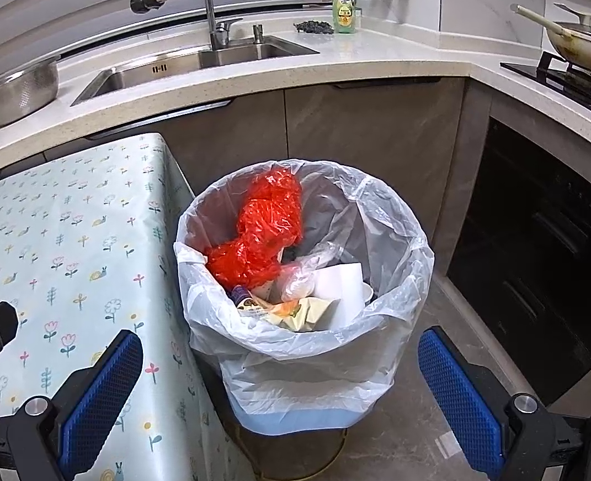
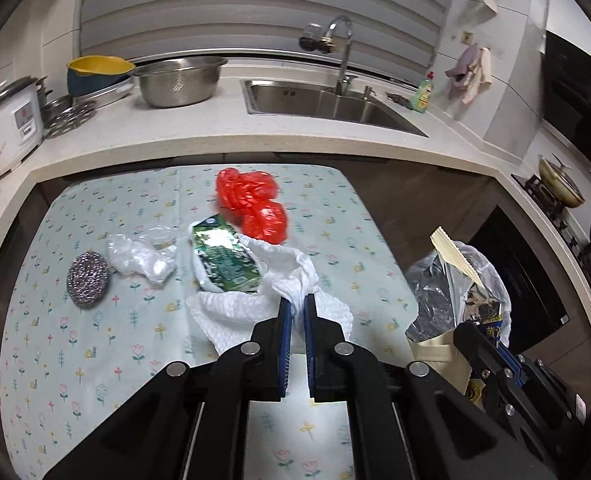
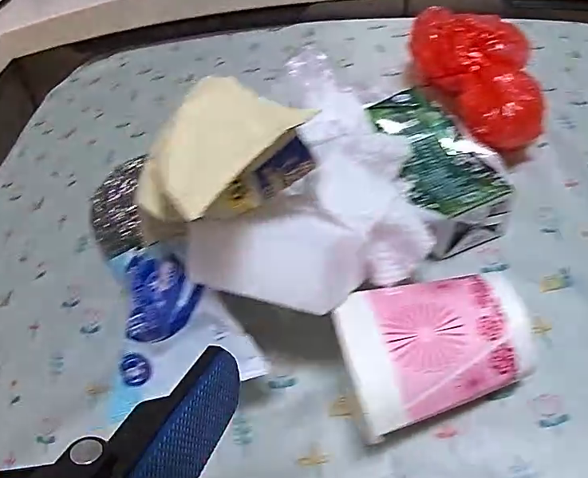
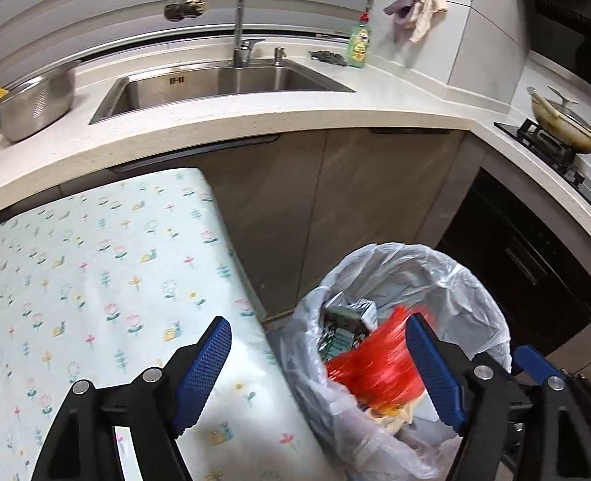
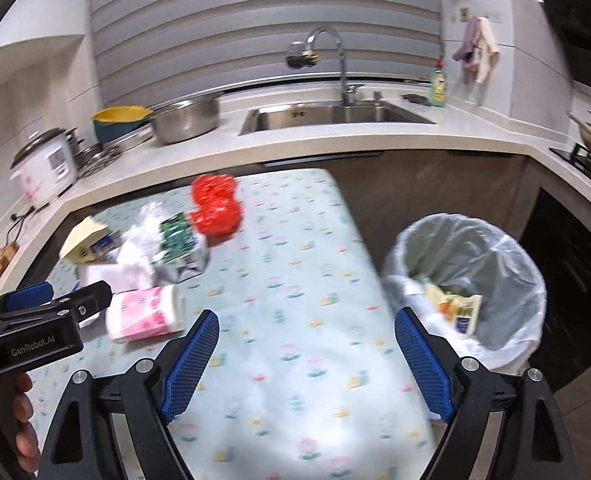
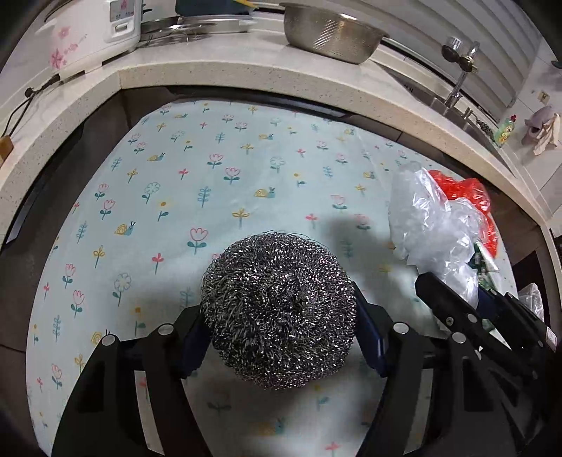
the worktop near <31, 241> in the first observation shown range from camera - 34 cm.
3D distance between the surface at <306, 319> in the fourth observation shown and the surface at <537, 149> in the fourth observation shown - 93 cm.
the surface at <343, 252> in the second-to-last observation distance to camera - 33 cm.
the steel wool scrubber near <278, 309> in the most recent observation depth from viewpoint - 8 cm.
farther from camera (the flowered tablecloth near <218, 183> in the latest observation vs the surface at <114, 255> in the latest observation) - The flowered tablecloth near <218, 183> in the latest observation.
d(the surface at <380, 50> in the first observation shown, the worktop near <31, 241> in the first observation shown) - 82 cm.
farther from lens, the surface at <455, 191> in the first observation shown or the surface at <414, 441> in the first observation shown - The surface at <455, 191> in the first observation shown.
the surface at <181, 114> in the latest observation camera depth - 26 cm.
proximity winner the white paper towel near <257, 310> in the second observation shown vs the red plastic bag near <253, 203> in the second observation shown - The white paper towel.
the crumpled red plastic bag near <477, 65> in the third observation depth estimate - 31 cm.
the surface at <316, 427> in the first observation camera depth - 30 cm.
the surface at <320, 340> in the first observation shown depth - 25 cm.
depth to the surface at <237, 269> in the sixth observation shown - 9 cm.
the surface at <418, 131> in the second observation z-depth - 68 cm.
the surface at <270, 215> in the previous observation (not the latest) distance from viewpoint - 42 cm.
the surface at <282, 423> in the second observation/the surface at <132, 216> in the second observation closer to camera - The surface at <282, 423> in the second observation.
